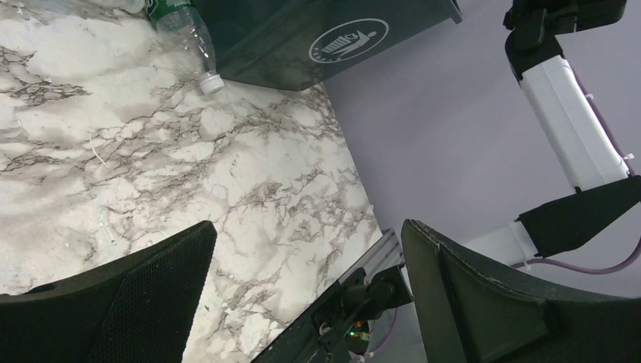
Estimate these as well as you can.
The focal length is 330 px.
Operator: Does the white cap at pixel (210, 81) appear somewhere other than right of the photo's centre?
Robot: Yes.
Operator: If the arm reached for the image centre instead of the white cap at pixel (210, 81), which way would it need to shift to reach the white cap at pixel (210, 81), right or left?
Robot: Left.
